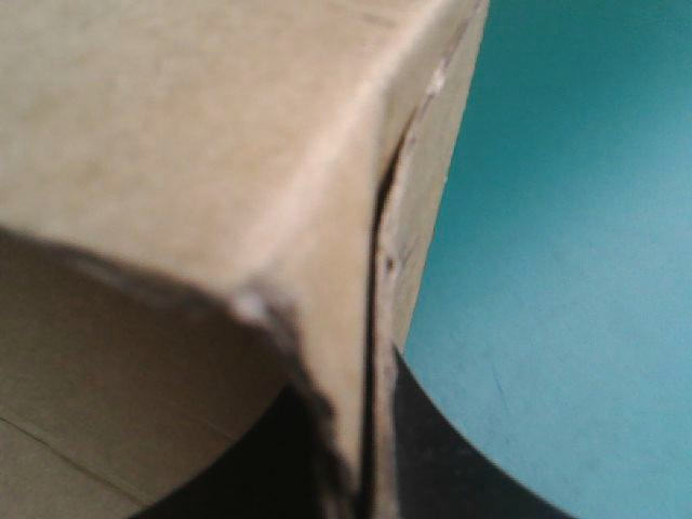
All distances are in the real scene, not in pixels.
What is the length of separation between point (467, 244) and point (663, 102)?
0.183m

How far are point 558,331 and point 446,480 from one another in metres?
0.229

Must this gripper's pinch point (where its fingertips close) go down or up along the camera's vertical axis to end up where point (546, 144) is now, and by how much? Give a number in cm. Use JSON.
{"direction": "up", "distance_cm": 8.9}

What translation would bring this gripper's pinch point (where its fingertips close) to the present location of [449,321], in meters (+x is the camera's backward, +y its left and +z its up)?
(-0.152, -0.052, -0.013)

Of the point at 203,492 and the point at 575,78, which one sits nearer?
the point at 203,492

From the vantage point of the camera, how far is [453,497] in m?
0.063

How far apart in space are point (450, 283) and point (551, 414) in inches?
3.09

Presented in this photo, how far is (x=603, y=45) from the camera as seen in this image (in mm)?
389

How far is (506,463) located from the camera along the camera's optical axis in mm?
244

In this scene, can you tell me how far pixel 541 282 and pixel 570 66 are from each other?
176 millimetres

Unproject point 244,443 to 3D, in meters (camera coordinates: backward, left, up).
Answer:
(-0.077, 0.014, -0.030)

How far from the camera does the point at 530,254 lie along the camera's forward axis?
0.975ft

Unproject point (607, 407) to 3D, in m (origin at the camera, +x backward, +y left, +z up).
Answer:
(-0.258, -0.125, -0.083)

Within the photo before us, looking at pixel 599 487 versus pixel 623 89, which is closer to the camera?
pixel 599 487

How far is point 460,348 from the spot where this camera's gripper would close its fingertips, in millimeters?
157

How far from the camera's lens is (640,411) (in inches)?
10.13

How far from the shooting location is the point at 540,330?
27.4 cm

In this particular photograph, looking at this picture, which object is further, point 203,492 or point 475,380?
point 475,380

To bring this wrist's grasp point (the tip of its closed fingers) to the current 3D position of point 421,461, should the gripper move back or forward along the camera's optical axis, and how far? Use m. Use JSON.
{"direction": "back", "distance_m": 0.050}

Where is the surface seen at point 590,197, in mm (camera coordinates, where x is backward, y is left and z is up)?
(-319, -146, 22)

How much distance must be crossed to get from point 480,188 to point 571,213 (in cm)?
5.3

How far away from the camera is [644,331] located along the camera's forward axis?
0.911 ft

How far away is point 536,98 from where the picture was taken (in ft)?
1.176

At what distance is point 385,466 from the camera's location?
72mm

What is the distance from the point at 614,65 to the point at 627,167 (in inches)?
3.62

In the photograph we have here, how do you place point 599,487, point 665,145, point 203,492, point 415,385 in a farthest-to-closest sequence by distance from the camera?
point 665,145
point 599,487
point 415,385
point 203,492

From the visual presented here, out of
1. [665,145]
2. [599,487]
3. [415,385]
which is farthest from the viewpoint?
[665,145]
